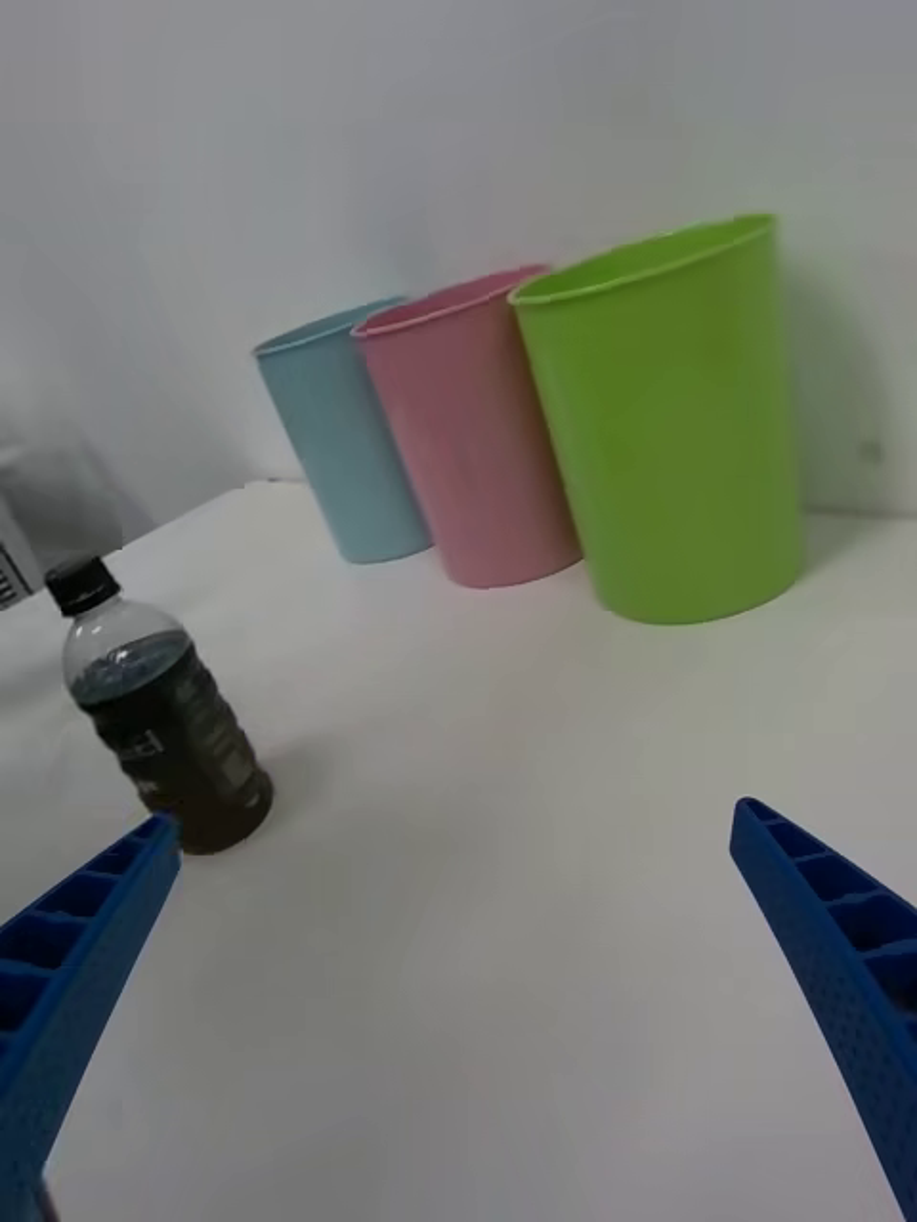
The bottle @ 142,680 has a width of 6.3 centimetres.
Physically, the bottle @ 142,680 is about 18.4 centimetres in length.
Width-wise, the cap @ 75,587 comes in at 2.8 centimetres.
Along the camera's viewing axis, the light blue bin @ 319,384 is 65.7 centimetres out.
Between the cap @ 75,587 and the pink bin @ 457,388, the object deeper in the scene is the pink bin.
